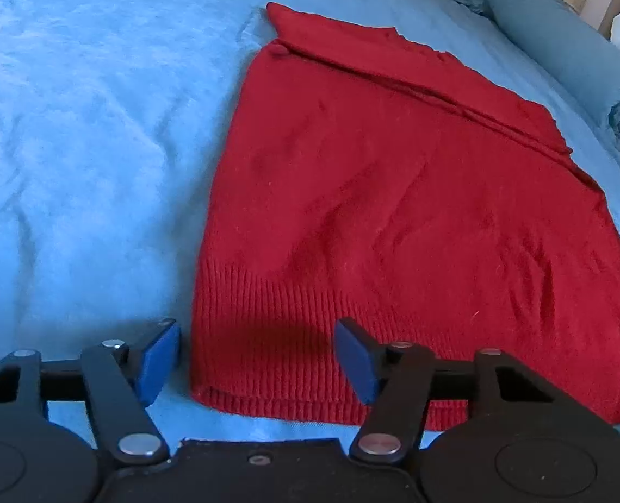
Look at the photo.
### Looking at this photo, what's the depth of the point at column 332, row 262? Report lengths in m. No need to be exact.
roughly 0.20 meters

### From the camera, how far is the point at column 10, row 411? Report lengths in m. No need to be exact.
roughly 0.06 meters

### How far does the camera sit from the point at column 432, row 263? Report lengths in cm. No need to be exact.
roughly 23 centimeters

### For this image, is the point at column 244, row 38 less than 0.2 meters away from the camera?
no

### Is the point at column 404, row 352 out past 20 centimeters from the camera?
no

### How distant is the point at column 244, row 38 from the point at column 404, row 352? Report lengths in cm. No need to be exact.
roughly 38 centimeters

